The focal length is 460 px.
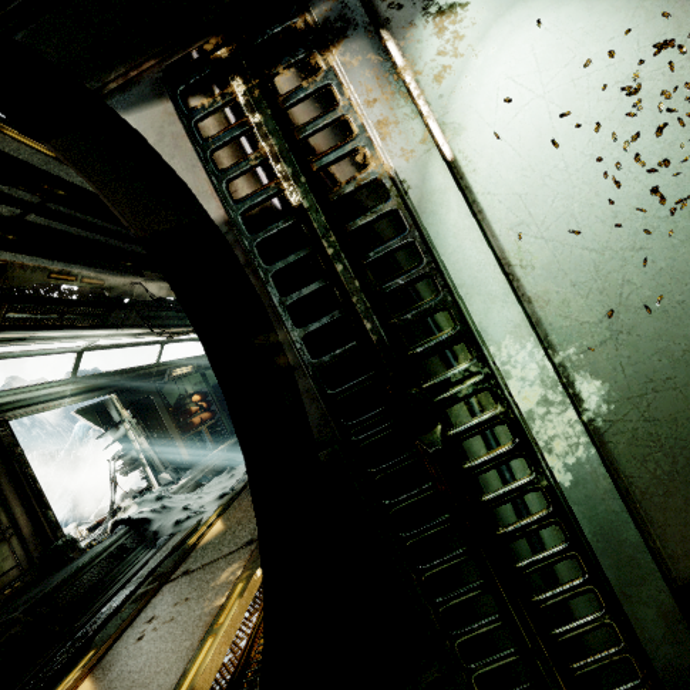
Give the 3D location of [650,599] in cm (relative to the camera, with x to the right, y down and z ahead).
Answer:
(99, 82, 152)

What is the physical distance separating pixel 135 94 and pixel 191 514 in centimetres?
814

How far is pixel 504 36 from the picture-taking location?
1.50 metres

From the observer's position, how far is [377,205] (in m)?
1.56

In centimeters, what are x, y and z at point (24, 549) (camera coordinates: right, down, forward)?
(-518, 330, 736)

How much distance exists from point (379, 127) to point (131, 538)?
876 cm

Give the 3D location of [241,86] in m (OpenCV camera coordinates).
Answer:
(-0.37, -0.92, 1.58)

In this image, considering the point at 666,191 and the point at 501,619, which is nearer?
the point at 666,191

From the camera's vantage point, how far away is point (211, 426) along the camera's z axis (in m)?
15.5

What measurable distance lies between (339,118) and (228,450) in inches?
514

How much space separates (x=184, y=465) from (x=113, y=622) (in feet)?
25.5

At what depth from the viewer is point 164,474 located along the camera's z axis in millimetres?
11397

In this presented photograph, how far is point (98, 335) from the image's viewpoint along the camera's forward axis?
9115 mm

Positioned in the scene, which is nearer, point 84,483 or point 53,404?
point 53,404

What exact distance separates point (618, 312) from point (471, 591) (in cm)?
106

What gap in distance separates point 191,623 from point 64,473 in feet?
84.2

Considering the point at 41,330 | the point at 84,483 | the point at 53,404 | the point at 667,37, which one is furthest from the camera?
the point at 84,483

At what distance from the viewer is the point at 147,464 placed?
1136 cm

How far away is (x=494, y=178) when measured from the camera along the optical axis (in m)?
1.52

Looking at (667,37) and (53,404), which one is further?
(53,404)

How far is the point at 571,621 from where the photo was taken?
62.2 inches

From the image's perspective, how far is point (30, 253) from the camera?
6208 millimetres

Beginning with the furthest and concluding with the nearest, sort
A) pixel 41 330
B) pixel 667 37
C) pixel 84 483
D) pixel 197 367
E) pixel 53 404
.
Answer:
pixel 84 483 > pixel 197 367 > pixel 53 404 > pixel 41 330 > pixel 667 37
